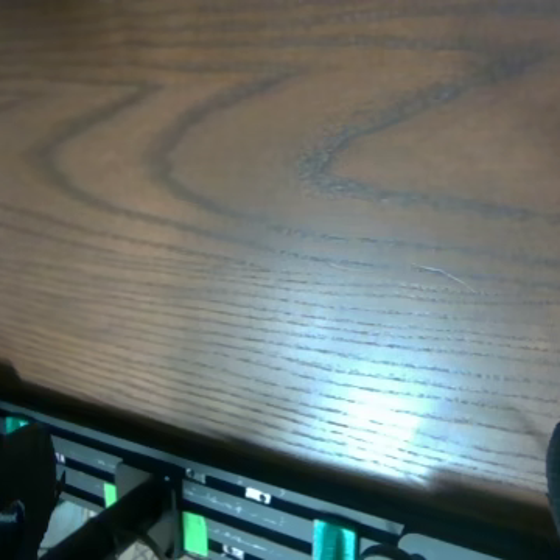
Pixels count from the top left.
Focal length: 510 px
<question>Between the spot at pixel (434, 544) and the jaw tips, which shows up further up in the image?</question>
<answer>the jaw tips</answer>
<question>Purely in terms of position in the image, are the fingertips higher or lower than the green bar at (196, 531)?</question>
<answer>higher</answer>
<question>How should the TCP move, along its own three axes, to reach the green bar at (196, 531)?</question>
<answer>left 58 mm, down 188 mm, forward 135 mm</answer>
